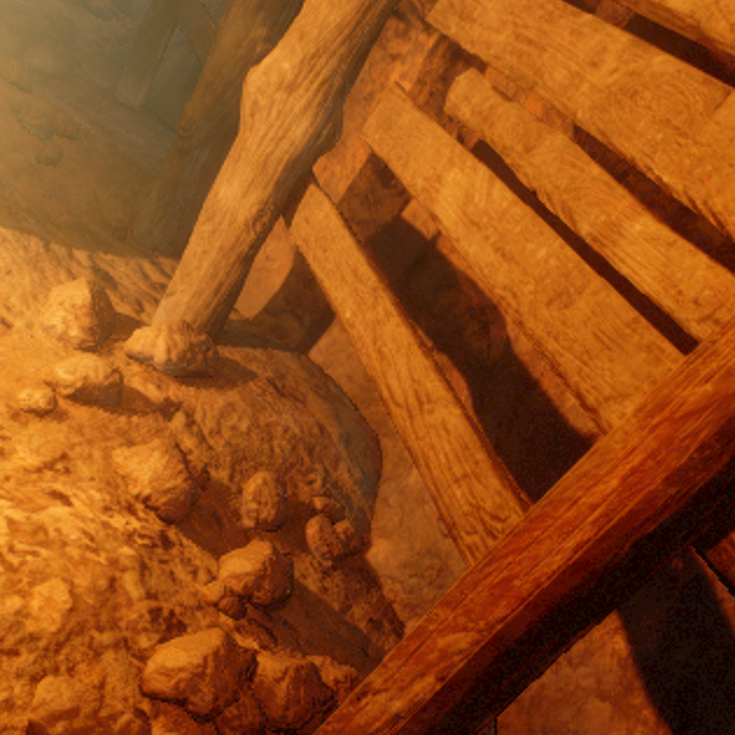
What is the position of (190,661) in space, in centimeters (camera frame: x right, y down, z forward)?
(-48, 80, 188)

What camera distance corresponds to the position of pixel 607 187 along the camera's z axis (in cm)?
220

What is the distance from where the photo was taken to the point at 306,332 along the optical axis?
4358 mm

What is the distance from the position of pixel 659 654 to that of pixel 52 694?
177cm

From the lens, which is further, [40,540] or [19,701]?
[40,540]

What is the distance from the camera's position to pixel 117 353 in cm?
348

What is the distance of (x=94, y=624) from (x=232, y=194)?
2.24m

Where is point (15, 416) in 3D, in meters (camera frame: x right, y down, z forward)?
(-1.36, 0.20, 2.79)

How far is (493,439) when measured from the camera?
3074 mm

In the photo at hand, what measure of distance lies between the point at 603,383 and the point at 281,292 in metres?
2.85

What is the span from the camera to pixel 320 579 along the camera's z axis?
10.0 ft

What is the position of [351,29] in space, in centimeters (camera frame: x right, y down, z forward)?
(-9, -134, 338)

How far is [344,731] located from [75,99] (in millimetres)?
5836

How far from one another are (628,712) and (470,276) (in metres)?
2.10

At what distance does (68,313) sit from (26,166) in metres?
1.85

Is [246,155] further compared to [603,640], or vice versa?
[246,155]

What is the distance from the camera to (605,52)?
2.39 m

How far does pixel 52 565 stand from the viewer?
83.1 inches

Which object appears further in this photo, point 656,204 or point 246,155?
point 246,155

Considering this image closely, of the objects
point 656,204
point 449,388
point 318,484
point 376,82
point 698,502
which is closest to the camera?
point 698,502

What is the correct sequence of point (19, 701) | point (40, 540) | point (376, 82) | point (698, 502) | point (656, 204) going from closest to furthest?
point (698, 502) → point (19, 701) → point (40, 540) → point (656, 204) → point (376, 82)

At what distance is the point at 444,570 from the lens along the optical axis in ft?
10.2

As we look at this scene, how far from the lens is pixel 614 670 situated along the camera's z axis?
2389 millimetres
